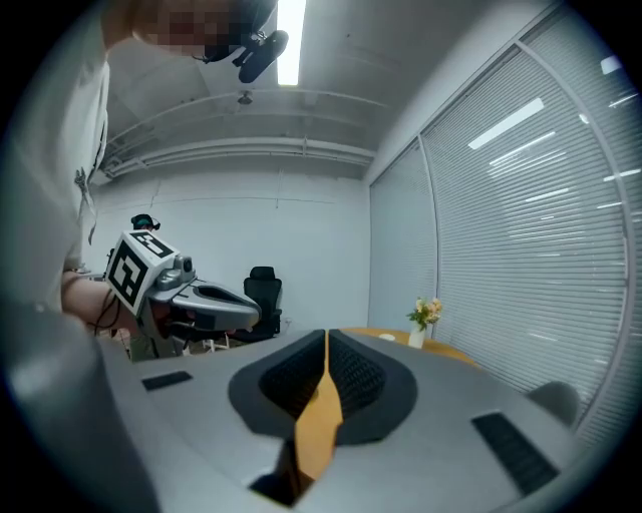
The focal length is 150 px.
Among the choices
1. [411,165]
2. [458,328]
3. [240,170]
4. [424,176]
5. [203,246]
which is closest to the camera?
[458,328]

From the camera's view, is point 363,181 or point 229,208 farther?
point 363,181

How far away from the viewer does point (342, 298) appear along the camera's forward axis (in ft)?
7.147

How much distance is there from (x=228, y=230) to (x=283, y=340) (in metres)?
2.461

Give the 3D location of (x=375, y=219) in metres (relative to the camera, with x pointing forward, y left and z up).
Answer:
(1.980, -0.669, 0.491)

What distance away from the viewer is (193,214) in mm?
1948

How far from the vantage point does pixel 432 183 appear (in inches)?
39.37

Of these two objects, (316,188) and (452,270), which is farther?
(316,188)

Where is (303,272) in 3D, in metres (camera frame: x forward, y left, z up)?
(2.146, 0.328, -0.230)

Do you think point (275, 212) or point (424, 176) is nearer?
point (424, 176)

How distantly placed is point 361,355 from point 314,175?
263.6cm

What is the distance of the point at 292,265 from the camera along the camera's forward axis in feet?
7.001

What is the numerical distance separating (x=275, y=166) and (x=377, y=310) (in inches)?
104.32

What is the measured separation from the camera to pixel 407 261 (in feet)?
4.323

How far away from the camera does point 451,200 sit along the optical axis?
2.763ft

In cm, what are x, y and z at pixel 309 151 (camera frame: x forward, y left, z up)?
(188.4, 23.8, 146.8)

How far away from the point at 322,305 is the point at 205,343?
1747 mm

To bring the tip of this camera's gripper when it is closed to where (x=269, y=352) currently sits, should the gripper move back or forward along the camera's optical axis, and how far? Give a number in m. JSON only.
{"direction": "back", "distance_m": 0.036}

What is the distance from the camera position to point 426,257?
1.087 meters

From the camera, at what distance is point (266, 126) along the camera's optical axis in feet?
6.465

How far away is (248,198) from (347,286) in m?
2.021

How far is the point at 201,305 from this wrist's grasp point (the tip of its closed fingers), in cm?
13.7

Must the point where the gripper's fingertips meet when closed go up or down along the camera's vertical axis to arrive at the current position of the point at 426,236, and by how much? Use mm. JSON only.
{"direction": "up", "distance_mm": 207}

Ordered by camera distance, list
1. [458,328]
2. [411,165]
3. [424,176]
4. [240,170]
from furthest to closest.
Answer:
[240,170], [411,165], [424,176], [458,328]

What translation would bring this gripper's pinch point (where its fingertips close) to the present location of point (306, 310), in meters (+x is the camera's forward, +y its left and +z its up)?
(2.011, 0.282, -0.732)

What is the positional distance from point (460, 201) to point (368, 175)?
5.509ft

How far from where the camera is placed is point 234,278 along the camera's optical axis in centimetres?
199.4
